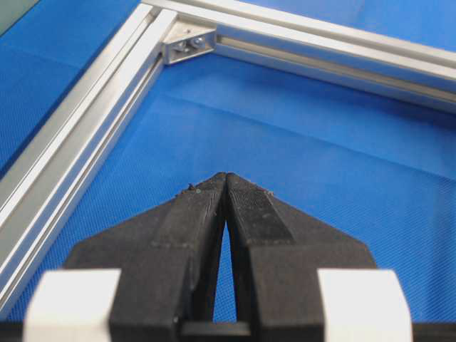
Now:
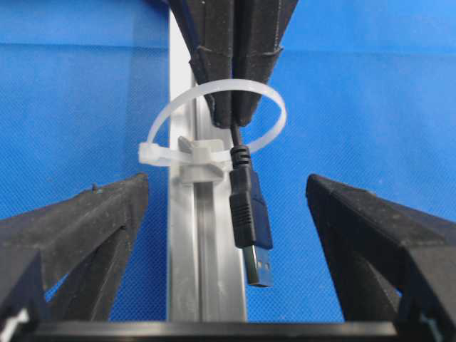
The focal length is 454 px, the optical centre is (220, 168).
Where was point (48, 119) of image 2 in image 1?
[390, 234]
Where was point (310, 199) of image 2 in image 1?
on the gripper
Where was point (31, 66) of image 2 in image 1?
[372, 177]
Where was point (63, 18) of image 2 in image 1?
[398, 138]
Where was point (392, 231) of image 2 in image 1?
on the gripper
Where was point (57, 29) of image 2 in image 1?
[393, 147]
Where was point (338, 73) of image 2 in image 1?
out of view
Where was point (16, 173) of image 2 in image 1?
hidden
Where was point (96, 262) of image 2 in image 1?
on the gripper
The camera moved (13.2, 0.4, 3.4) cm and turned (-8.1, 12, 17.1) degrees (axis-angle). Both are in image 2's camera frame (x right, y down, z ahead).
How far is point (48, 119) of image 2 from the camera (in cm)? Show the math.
Same point in image 1: (390, 234)
Lens distortion: small
Corrected for the turn = (390, 234) rotated by (8.1, -12, -17.1) degrees = (291, 132)
Parallax in x = 291 − 48 = 243 px
Pixels from centre = 291 − 220 = 71 px
Depth = (focal length × move right − pixels from centre × move ahead) ÷ parallax = (454 × 13.2 − 71 × 3.4) ÷ 243 = (5992.8 − 241.4) ÷ 243 = 5751.4 ÷ 243 = 23.7 cm
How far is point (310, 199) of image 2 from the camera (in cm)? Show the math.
Same point in image 1: it moves with the camera, so can't triangulate
Depth ≈ 15.3 cm
